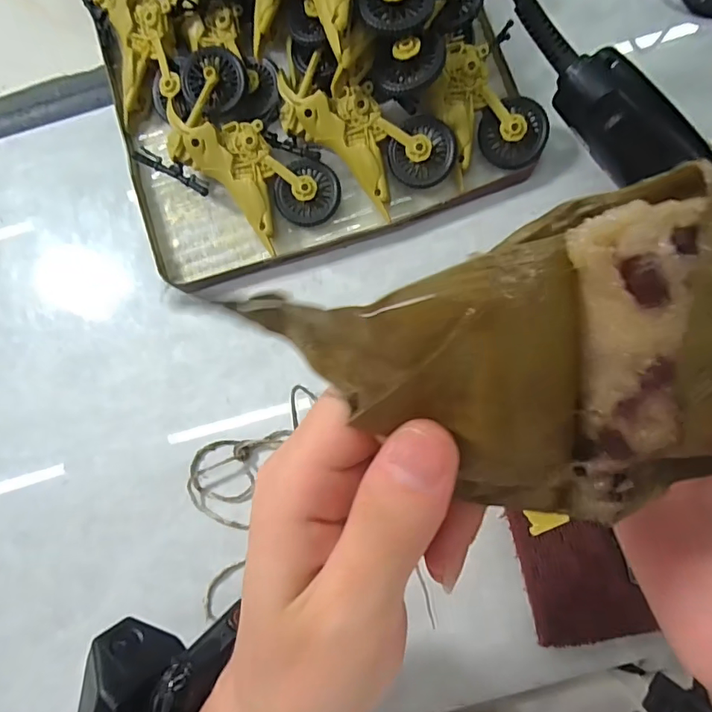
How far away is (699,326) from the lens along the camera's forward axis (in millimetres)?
94

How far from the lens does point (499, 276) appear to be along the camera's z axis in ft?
0.304

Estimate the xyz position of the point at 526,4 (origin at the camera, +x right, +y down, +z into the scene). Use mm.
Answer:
(84, -172, 234)

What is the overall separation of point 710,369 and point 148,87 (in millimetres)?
328

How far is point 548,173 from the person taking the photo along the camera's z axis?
293 millimetres

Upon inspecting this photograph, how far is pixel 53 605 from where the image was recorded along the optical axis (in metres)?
0.276

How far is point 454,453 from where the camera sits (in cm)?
10.7

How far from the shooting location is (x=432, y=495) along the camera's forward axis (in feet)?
0.348

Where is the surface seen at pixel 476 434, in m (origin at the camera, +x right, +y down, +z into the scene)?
(0.027, 0.018, 0.108)

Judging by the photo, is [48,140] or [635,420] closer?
[635,420]

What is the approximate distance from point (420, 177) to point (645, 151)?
0.114 meters

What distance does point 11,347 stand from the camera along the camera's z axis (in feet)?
0.992

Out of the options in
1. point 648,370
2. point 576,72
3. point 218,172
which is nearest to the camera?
point 648,370

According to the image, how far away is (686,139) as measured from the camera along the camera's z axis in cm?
23.4

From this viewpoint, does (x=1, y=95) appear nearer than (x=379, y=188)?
No

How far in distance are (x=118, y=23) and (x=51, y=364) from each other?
0.211 m

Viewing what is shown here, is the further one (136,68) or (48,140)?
(48,140)

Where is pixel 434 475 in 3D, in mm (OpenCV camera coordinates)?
(17, 26, 105)

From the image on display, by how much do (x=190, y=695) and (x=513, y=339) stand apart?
15.8 cm

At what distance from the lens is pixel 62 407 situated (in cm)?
29.5

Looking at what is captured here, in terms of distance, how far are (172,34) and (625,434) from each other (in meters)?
0.332

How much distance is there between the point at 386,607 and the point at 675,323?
0.086 m

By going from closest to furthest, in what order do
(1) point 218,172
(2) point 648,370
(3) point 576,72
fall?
(2) point 648,370
(3) point 576,72
(1) point 218,172
